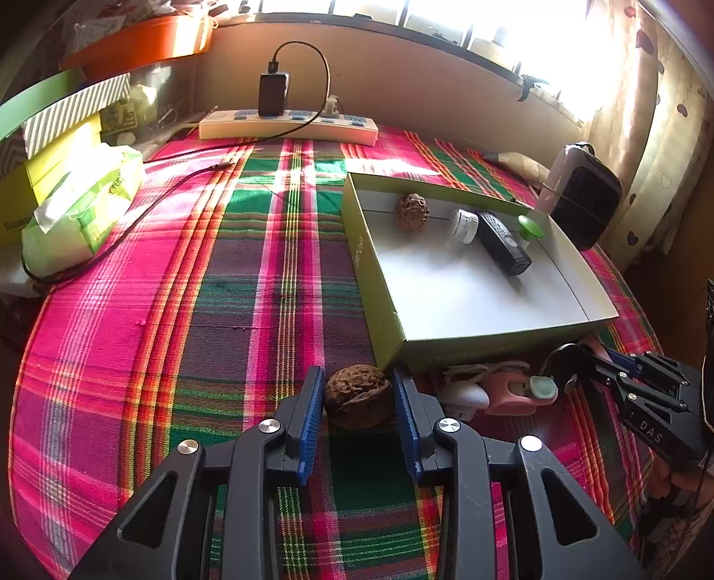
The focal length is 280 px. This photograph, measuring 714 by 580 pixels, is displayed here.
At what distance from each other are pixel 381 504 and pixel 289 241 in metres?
0.168

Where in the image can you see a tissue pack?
[80, 214]

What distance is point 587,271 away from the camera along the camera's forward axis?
8.07 inches

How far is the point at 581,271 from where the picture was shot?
21.3cm

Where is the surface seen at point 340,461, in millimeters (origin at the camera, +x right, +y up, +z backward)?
(-7, -70, -107)

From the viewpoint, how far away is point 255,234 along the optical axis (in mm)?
183

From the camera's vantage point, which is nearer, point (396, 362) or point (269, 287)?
point (396, 362)

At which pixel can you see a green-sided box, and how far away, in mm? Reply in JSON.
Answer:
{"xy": [384, 321], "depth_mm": 125}

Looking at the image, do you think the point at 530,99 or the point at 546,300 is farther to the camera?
the point at 530,99

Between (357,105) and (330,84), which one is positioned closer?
(330,84)

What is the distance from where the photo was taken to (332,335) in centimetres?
14.5

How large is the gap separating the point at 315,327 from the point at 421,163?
30.3 centimetres

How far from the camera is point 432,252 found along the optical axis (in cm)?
20.4

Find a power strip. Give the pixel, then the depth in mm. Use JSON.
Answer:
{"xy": [286, 124], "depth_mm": 299}

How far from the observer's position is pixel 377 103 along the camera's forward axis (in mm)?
443

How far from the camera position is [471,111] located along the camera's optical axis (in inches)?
17.70

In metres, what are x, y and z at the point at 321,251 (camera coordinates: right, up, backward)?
(-0.024, 0.035, -0.183)

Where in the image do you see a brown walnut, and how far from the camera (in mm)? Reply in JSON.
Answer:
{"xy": [357, 395], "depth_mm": 104}

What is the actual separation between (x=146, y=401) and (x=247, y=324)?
0.231 feet

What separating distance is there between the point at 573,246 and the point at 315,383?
28.8 cm

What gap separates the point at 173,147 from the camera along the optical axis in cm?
27.1
